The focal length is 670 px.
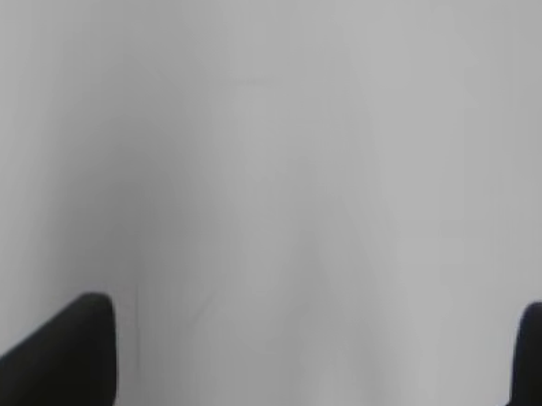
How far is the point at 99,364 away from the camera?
117 millimetres

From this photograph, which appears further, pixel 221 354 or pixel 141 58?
pixel 141 58

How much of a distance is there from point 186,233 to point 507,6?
21.0 centimetres

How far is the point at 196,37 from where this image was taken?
35.2 centimetres

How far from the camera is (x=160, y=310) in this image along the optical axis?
314 millimetres

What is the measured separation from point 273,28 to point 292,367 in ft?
0.567

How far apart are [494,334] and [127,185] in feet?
0.609

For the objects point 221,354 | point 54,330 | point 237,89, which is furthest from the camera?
point 237,89

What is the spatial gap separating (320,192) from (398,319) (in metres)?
0.070

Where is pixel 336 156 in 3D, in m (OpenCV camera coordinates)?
(0.032, -0.023, 0.333)

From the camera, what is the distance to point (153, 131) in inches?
13.30

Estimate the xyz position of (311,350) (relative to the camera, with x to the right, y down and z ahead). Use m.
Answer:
(0.018, 0.066, 0.308)

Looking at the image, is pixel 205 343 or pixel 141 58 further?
pixel 141 58

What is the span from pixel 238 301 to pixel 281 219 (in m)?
0.043

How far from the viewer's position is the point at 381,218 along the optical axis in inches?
12.78

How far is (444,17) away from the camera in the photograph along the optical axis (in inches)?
13.97

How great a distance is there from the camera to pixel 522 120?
1.107 feet

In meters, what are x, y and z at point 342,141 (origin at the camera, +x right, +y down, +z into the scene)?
(0.036, -0.031, 0.336)

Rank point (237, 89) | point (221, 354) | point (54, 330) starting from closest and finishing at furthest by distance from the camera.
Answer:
point (54, 330), point (221, 354), point (237, 89)

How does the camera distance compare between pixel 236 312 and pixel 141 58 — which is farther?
pixel 141 58

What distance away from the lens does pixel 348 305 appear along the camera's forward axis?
12.33 inches

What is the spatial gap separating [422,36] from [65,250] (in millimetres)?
210

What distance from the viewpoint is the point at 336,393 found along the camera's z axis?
303 millimetres
